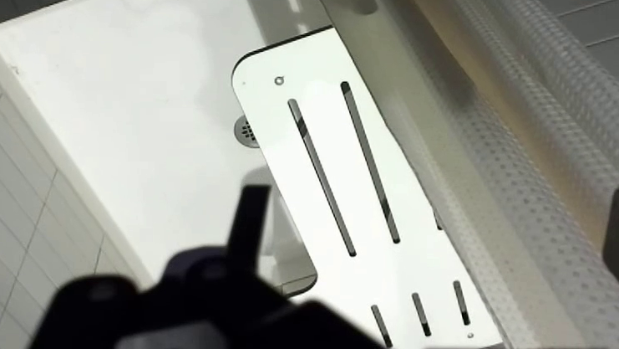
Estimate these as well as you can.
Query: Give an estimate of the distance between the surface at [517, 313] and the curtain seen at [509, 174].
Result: 11.0 centimetres
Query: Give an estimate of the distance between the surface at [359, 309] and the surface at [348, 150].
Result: 43.9 centimetres
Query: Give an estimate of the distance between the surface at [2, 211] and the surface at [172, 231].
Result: 63.4 centimetres
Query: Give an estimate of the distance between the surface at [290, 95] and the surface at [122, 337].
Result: 96.0 centimetres
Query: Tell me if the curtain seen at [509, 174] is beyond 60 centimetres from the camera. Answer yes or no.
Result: No
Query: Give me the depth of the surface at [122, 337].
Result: 9.9 centimetres
